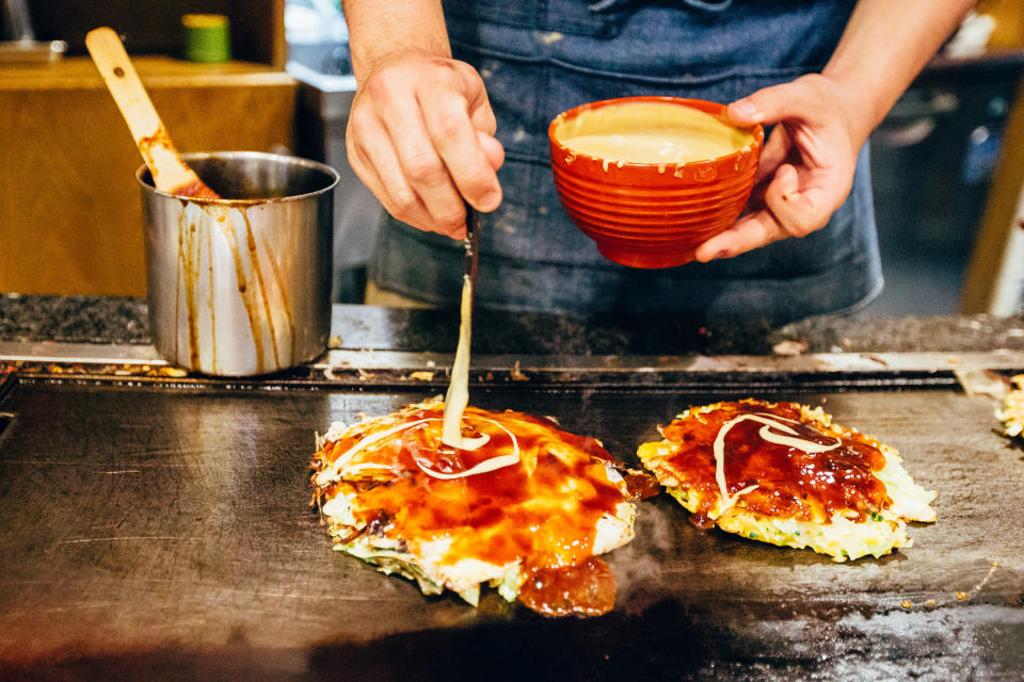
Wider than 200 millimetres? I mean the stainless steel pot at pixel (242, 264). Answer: Nope.
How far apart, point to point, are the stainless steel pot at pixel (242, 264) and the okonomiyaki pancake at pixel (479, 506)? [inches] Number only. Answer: 8.9
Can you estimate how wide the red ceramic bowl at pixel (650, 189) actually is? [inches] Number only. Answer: 4.4
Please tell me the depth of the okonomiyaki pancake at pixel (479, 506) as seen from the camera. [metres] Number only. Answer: 0.654
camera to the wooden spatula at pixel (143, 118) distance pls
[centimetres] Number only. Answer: 75.9
